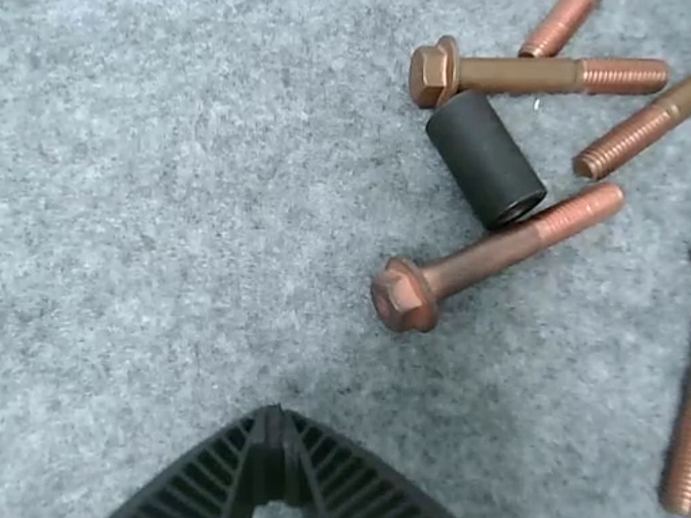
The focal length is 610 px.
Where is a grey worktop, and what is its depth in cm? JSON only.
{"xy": [79, 199], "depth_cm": 16.9}
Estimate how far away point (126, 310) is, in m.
0.161
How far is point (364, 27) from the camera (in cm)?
18.7
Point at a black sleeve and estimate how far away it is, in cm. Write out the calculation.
Position in the image: (486, 157)
Edge pixels: (446, 104), (519, 216)
Size in pixels = sqrt((519 - 446)**2 + (216 - 104)**2) = 134 px
Physical size ~ 3.6 cm
Depth = focal length * physical size / size in pixels = 610 * 3.6 / 134 = 16.4 cm
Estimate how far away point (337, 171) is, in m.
0.174
